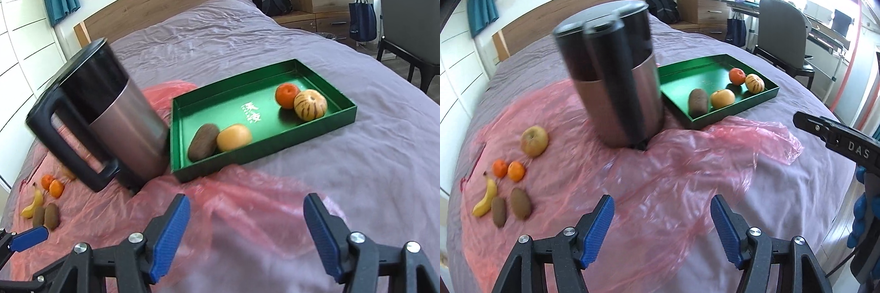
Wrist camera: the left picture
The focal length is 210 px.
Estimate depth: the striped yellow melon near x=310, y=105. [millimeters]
303 mm.
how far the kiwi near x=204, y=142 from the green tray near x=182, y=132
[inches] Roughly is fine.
4 in.
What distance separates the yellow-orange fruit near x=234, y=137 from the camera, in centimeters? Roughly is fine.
28 cm.
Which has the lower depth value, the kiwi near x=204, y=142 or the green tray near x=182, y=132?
The kiwi.
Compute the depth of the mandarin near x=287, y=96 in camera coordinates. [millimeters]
340 mm.
